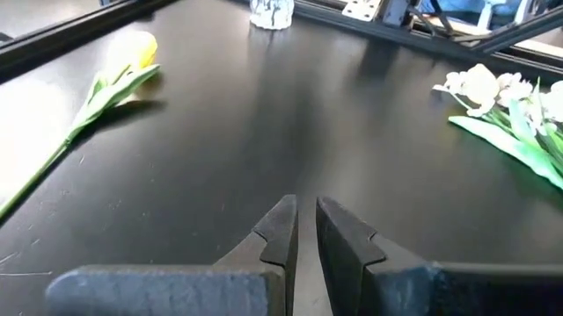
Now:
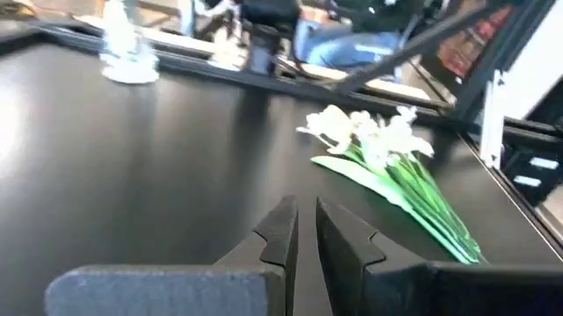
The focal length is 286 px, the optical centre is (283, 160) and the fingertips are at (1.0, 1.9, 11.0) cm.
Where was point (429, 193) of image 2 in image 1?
out of view
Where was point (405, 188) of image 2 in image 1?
[557, 160]
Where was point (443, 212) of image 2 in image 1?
out of view
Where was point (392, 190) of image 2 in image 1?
[541, 160]
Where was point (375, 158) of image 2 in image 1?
[524, 124]
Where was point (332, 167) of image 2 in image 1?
[471, 129]
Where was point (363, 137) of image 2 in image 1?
[512, 101]
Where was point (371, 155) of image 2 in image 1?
[520, 121]
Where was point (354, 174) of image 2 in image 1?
[496, 139]
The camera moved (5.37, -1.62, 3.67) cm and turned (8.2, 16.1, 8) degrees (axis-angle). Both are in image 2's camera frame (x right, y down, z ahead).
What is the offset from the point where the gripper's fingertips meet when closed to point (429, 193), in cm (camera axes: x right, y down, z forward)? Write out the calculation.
Same point in image 1: out of view, so can't triangulate
Depth ~ 29.3 cm
Right of the camera = (x - centre x) * depth / focal length = (429 - 283) * 29.3 / 286 = 15.0 cm
Down from the camera = (y - centre y) * depth / focal length = (193 - 160) * 29.3 / 286 = 3.4 cm
From the fingertips = (right, down, depth) - fingertips = (15.0, 3.4, 29.3) - (1.0, 1.9, 11.0) = (14.0, 1.5, 18.3) cm
Between the fingers? no
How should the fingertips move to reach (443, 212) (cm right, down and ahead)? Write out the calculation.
Same point in image 1: out of view, so can't triangulate
Depth ~ 28.0 cm
Right of the camera ~ 15.8 cm
Down from the camera ~ 5.2 cm
From the fingertips = (right, down, depth) - fingertips = (15.8, 5.2, 28.0) - (1.0, 1.9, 11.0) = (14.8, 3.3, 17.0) cm
Between the fingers? no
